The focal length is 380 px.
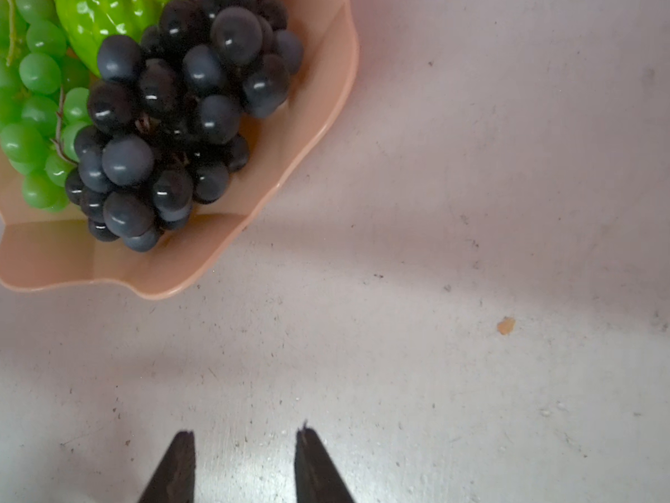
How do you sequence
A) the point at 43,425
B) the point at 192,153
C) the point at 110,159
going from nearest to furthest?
1. the point at 110,159
2. the point at 192,153
3. the point at 43,425

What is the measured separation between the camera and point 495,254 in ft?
0.623

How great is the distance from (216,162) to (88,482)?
21.7 centimetres

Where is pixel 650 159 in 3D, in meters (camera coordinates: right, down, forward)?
(0.121, -0.035, 0.183)

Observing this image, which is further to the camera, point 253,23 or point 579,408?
point 579,408

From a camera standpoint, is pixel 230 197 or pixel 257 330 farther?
pixel 257 330

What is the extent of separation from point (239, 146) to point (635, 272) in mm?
168

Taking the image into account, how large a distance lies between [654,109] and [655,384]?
0.333 feet

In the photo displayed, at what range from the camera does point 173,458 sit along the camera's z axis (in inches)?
3.02

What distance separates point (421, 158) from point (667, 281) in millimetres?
101

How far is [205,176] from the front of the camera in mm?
147

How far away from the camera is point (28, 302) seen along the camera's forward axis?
23.1 centimetres

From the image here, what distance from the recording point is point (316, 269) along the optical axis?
20.1 centimetres

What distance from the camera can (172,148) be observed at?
14.6cm

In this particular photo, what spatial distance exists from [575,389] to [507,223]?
0.068m

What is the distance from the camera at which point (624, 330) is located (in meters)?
0.183

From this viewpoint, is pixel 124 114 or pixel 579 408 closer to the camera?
pixel 124 114

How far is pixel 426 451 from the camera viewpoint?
191mm

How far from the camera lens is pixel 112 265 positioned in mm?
168

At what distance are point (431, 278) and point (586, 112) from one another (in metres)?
0.091

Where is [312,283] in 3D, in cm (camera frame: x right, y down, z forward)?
(-1.4, 1.5, 20.1)

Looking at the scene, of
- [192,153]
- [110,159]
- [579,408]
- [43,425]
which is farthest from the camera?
[43,425]

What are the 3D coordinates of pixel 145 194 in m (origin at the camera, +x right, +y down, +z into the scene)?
(-0.073, -0.021, 0.132)
